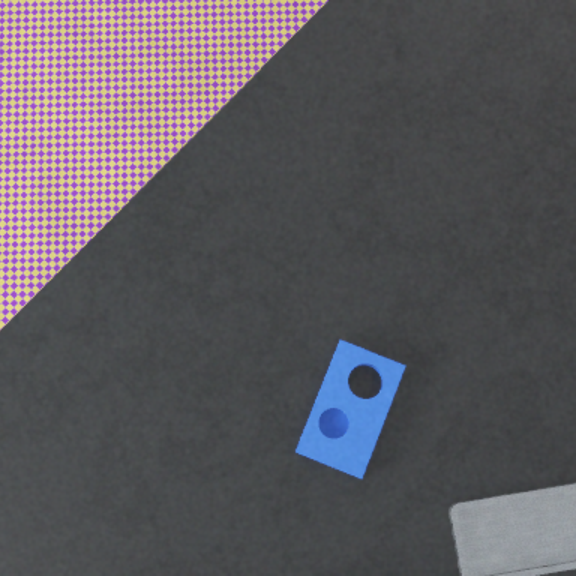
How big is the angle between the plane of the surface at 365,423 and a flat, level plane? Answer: Approx. 0 deg
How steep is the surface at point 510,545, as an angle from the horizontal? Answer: Approx. 0 deg
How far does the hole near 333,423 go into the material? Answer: Approx. 0.010 metres
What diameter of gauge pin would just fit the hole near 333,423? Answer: Approx. 0.025 metres
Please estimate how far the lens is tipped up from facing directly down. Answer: Approx. 9 deg
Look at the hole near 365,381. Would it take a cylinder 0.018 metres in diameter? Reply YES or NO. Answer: YES
